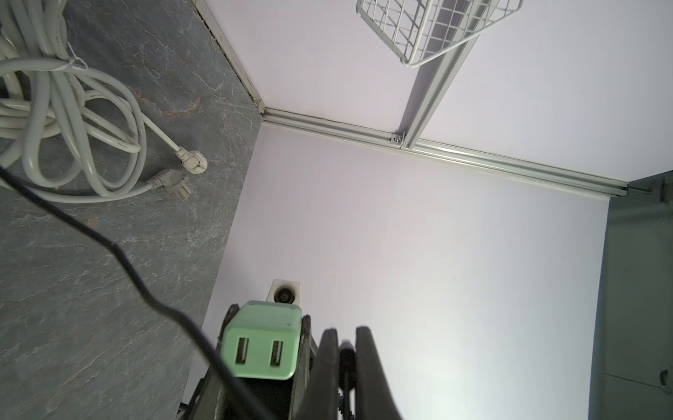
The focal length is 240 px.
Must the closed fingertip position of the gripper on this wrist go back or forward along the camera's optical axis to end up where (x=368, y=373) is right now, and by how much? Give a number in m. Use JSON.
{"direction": "back", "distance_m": 0.026}

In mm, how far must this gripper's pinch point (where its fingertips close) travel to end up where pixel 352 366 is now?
16

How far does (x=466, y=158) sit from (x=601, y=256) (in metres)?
0.41

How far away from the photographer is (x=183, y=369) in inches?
19.17

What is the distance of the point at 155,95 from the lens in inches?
12.01

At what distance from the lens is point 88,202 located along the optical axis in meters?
0.25

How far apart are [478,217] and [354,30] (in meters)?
0.52

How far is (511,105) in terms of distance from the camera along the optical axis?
444 millimetres

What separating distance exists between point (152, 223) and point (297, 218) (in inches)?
13.38

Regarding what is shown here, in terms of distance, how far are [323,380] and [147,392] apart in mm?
524

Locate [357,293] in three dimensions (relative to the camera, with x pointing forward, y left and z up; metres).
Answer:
(0.611, -0.048, -0.209)

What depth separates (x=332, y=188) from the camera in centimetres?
65.1

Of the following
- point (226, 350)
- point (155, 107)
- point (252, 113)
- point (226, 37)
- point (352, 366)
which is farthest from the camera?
point (252, 113)

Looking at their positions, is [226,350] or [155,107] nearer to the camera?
[226,350]

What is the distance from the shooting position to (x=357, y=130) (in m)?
0.64

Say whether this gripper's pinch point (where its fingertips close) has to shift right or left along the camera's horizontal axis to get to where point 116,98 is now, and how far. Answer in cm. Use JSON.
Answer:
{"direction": "left", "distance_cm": 20.8}

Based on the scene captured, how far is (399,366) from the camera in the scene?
583 millimetres

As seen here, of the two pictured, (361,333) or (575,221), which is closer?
(361,333)

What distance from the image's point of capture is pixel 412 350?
1.927 feet

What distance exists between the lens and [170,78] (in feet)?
1.06

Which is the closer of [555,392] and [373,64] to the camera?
[373,64]

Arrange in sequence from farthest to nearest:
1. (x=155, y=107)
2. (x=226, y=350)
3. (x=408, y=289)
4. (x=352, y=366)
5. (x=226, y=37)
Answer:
(x=408, y=289), (x=226, y=37), (x=155, y=107), (x=226, y=350), (x=352, y=366)

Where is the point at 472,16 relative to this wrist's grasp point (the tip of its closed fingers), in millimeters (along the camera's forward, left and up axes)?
(180, -155, 259)

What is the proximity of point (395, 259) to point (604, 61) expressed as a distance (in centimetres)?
48.7

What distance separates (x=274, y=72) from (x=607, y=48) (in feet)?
1.76

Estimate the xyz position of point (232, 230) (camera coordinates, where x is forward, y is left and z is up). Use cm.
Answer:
(64.0, 28.8, -5.9)

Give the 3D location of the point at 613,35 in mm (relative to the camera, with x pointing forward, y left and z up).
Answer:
(296, -345, 203)
